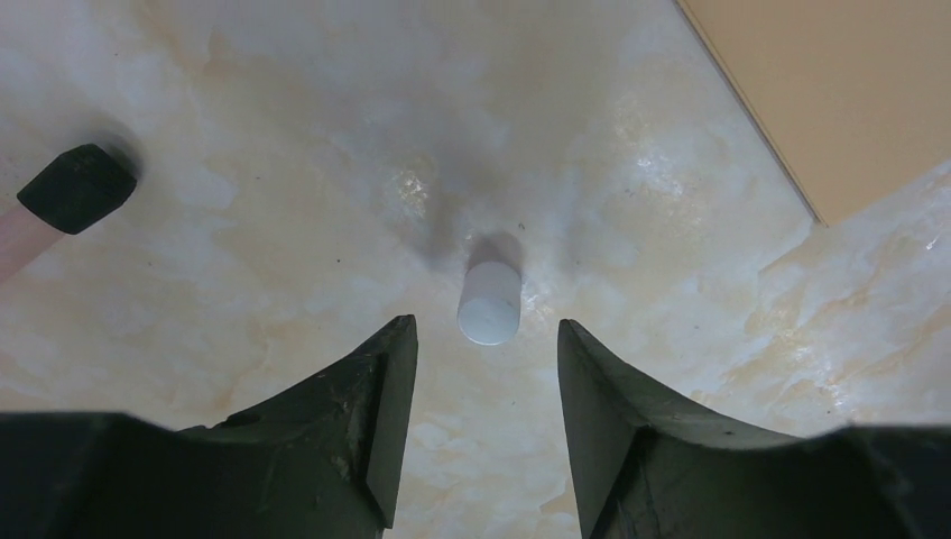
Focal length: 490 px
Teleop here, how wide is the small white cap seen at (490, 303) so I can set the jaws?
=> Approximately 18 mm
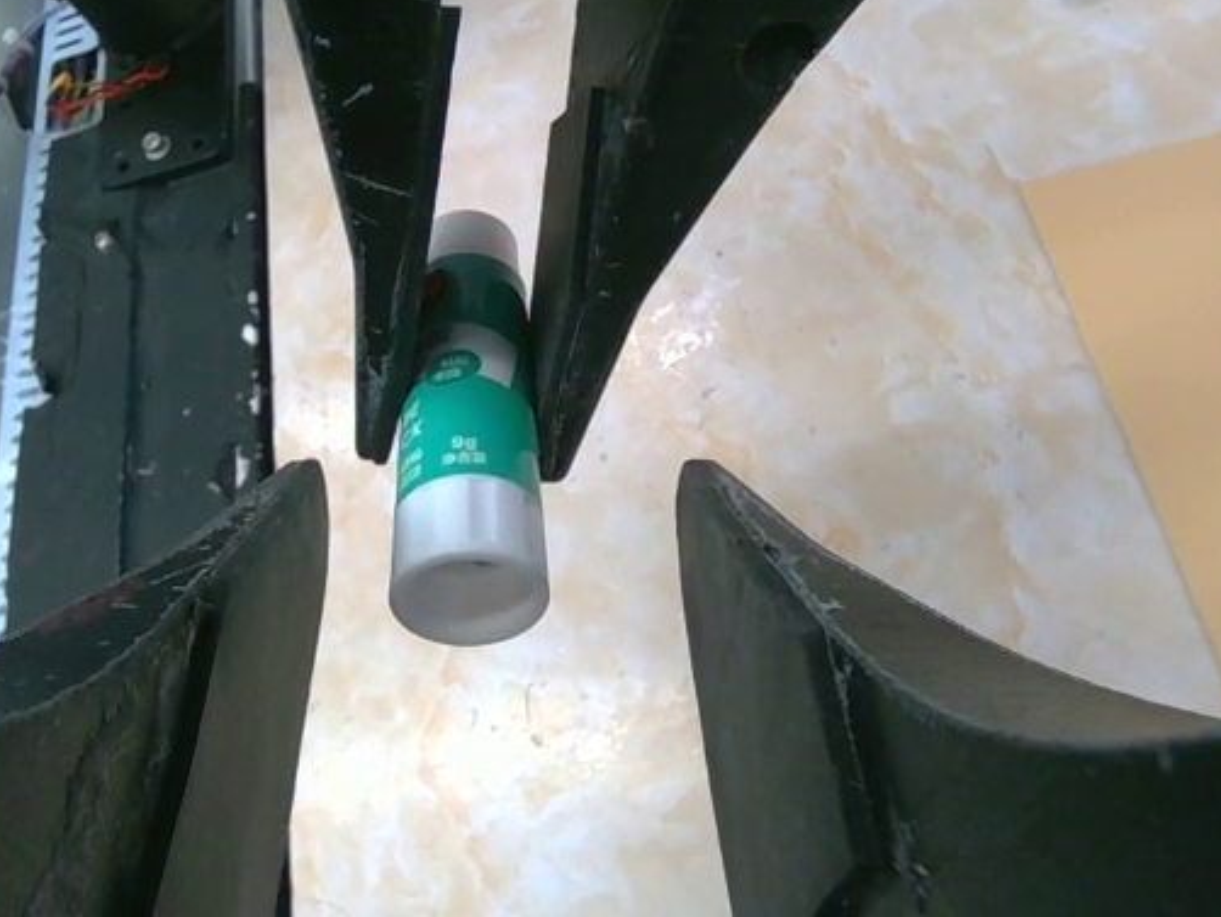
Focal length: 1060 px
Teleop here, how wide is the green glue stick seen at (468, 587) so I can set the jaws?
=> Approximately 18 mm
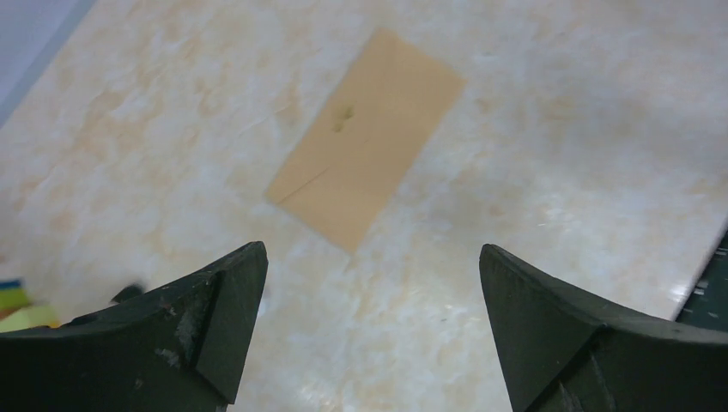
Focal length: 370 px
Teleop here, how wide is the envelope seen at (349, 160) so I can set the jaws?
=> Approximately 110 mm
